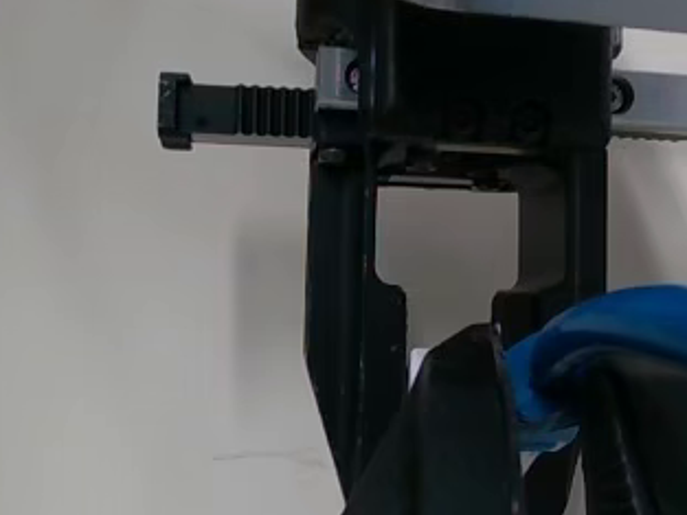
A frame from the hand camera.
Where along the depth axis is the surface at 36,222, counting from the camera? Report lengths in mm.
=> The surface at 36,222 sits about 211 millimeters away.
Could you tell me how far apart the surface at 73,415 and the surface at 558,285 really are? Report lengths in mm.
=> About 103 millimeters, straight-line.
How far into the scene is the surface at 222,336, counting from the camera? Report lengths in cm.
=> 18.8 centimeters from the camera.
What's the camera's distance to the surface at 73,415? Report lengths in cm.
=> The surface at 73,415 sits about 17.9 centimeters away.
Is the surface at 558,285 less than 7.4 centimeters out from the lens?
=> no
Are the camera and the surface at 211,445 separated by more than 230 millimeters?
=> no
